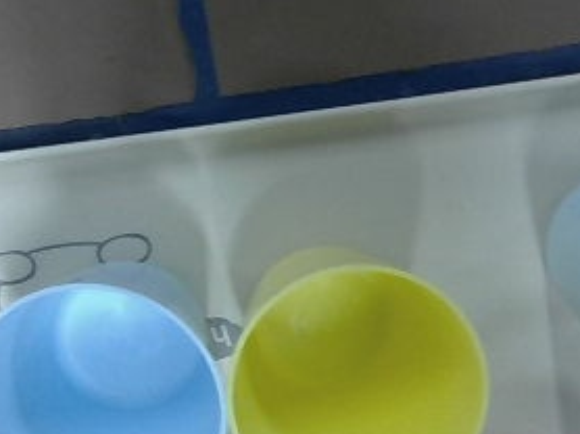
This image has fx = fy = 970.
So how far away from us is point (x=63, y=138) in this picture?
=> 33.9 centimeters
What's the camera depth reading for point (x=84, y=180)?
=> 33.8 centimeters
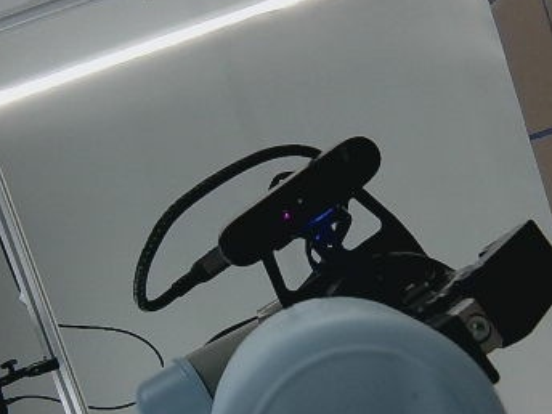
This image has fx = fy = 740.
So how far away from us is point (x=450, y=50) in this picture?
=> 247.9 centimeters
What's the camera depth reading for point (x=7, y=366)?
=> 133.2 centimeters
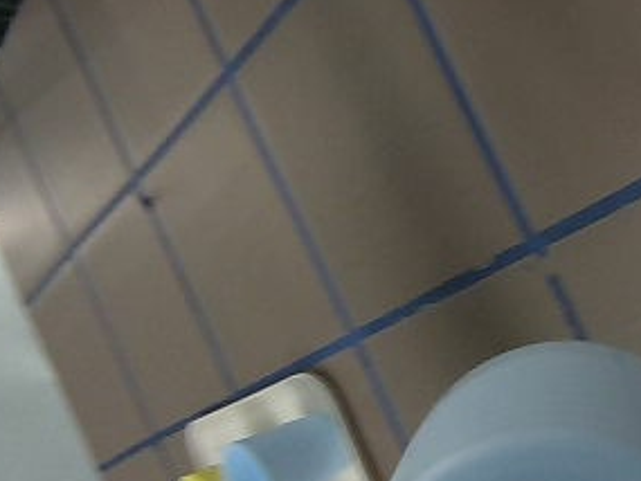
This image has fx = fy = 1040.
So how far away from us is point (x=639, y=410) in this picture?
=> 14.9 centimeters
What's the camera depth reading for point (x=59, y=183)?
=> 123.6 centimeters
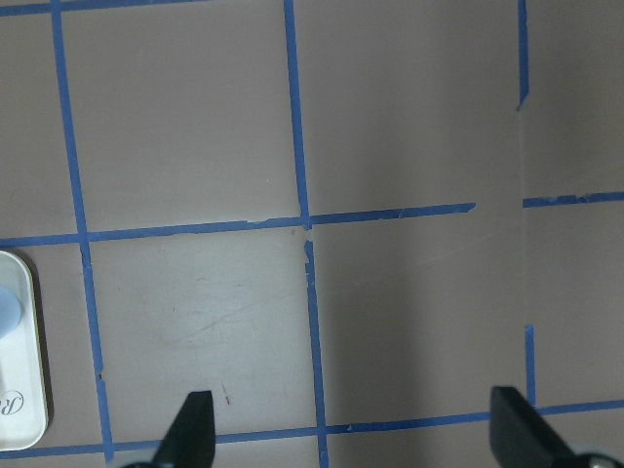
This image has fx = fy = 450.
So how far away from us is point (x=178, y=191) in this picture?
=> 48.3 centimeters
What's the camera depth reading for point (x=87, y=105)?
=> 47.2 centimeters
